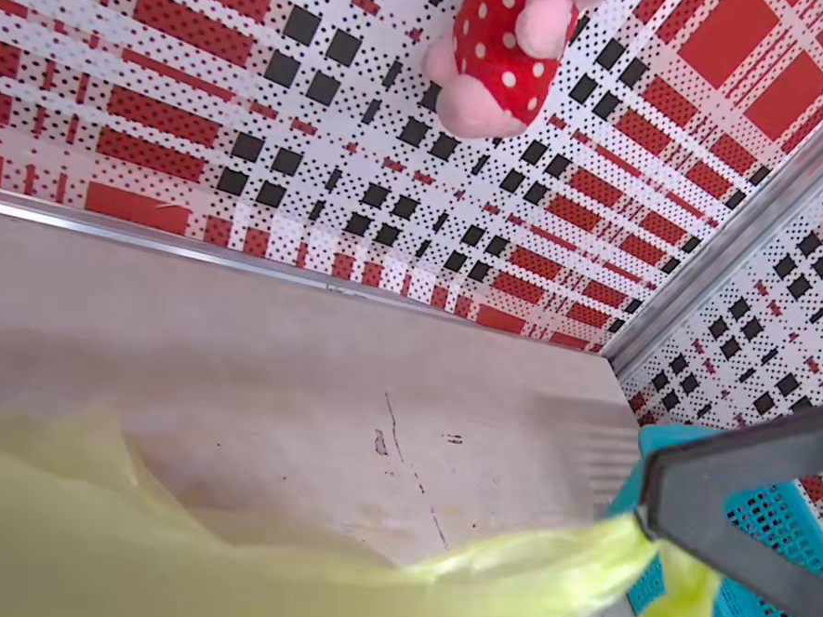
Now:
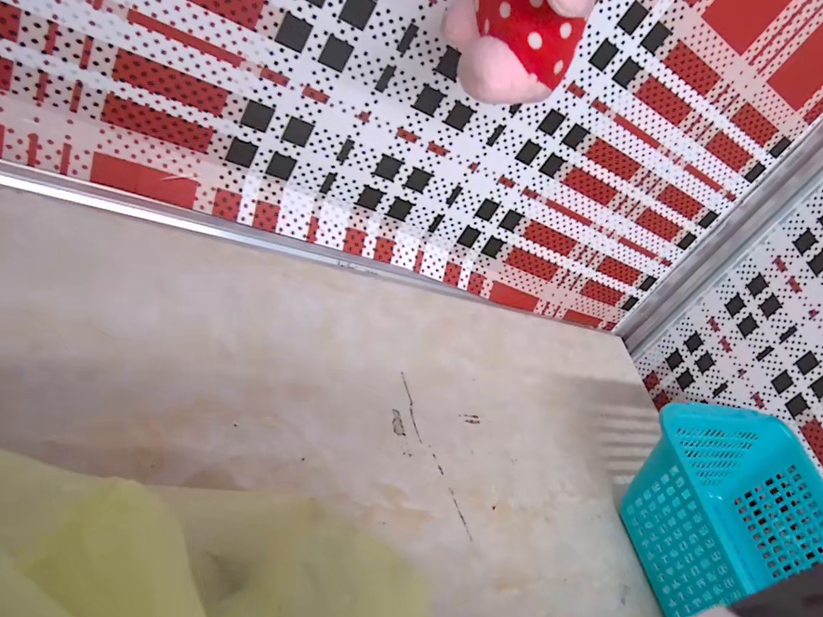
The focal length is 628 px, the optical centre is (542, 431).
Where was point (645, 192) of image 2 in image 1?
[628, 218]
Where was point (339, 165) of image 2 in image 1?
[328, 193]
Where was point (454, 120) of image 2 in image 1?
[439, 150]
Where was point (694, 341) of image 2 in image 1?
[679, 362]
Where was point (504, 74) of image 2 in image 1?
[480, 111]
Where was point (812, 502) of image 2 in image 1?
[793, 521]
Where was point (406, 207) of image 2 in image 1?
[394, 233]
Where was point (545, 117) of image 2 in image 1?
[527, 148]
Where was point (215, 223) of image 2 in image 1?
[206, 249]
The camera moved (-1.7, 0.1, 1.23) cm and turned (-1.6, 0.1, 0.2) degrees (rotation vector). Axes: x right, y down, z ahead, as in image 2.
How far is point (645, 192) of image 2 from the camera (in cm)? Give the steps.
In image 1: (628, 218)
Lens distortion: small, but non-square pixels can throw off triangulation
Depth by eye ≈ 67.3 cm
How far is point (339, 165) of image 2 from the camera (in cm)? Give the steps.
In image 1: (328, 193)
Lens distortion: small, but non-square pixels can throw off triangulation
Depth by eye ≈ 52.5 cm
